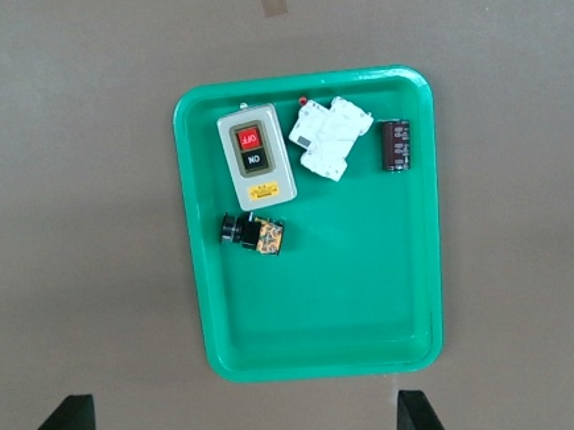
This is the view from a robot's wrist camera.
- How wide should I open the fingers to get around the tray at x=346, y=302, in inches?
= 10.4
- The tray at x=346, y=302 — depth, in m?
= 0.583
